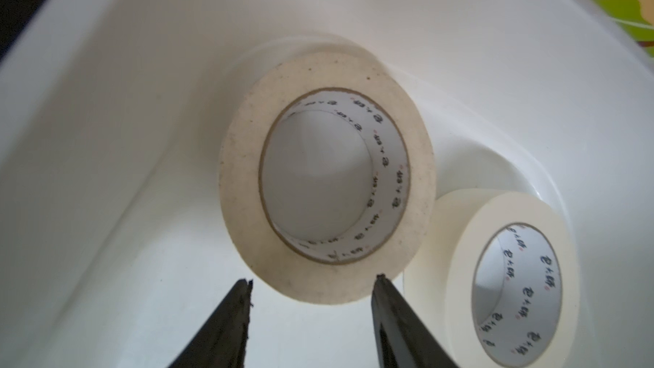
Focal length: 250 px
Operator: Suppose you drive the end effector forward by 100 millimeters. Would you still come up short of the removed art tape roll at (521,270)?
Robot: no
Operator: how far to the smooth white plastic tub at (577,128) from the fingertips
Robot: That's about 18.2 centimeters.
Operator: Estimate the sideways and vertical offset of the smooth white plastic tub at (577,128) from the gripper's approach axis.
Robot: It's 16.0 centimeters right and 3.4 centimeters up in the gripper's frame.
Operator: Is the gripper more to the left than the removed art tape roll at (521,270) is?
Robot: yes
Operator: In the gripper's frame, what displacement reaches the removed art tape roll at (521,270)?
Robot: Using the gripper's own axes, the move from the fingertips to the removed art tape roll at (521,270) is 15.5 centimeters right, 6.8 centimeters down and 6.5 centimeters forward.
